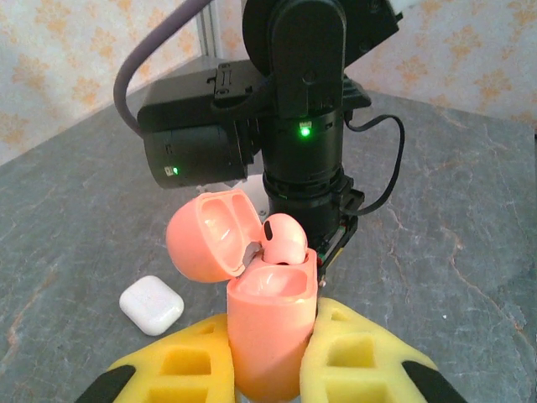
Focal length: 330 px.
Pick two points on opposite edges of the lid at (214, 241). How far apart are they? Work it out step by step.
True span ~ 2.2 cm
Endpoints: (208, 193), (219, 281)
Apparent span = sqrt((219 - 208)**2 + (281 - 193)**2) = 89 px
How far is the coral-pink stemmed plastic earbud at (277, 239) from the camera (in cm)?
10.8
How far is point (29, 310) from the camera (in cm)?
32.7
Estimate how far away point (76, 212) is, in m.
0.424
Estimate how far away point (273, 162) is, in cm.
22.0
